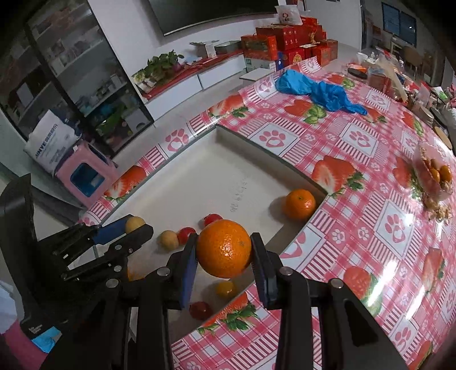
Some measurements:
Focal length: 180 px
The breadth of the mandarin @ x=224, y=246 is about 3.4 centimeters.
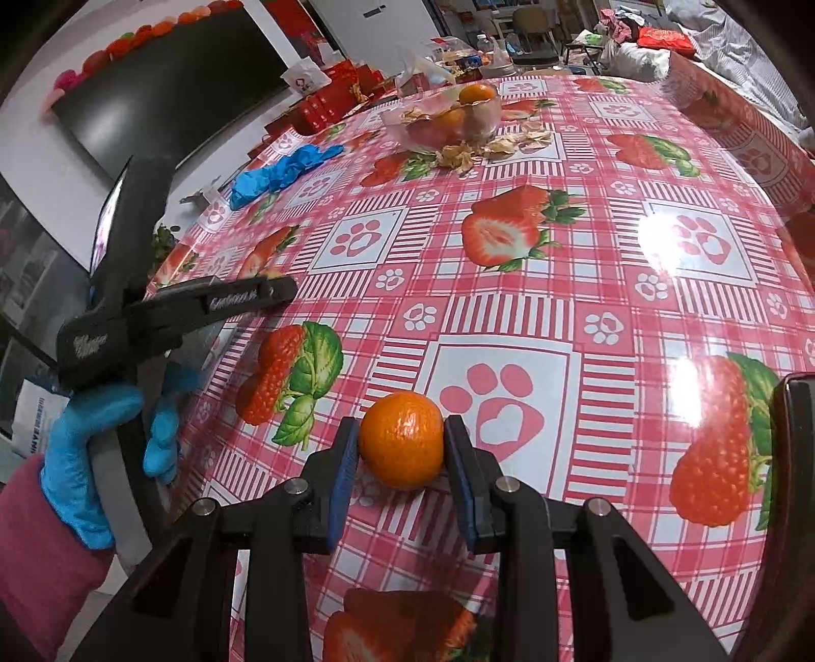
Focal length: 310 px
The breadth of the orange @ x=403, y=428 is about 2.9 centimeters.
